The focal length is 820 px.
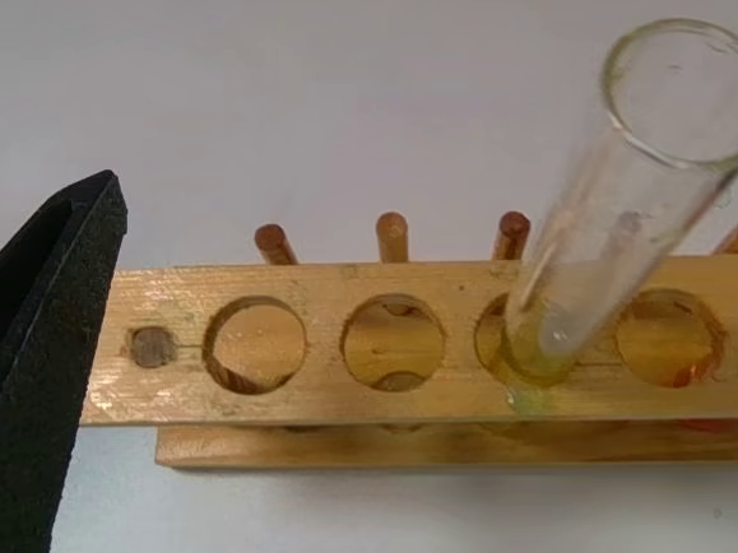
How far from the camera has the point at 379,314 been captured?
191 mm

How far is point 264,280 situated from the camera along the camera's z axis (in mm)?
190

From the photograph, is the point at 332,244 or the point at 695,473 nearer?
the point at 695,473

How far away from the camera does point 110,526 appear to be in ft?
0.857

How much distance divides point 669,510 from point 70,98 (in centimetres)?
26.0

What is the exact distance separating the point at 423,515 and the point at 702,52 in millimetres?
196

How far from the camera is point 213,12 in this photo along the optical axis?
12.97 inches

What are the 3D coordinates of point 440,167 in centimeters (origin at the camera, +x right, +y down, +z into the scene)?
(2.6, -4.0, 29.6)

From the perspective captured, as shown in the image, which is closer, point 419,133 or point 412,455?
point 412,455

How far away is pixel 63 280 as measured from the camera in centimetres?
9.9

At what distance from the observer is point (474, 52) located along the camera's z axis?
1.027 feet

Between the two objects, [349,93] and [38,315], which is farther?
[349,93]

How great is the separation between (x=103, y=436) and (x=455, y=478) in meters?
0.114

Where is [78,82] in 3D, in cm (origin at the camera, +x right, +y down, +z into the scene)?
(-11.5, -7.7, 32.2)

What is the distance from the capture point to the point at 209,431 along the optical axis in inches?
10.09

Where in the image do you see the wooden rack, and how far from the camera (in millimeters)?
[337,352], 184 millimeters

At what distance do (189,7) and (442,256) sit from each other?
151mm

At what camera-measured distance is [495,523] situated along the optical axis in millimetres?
253
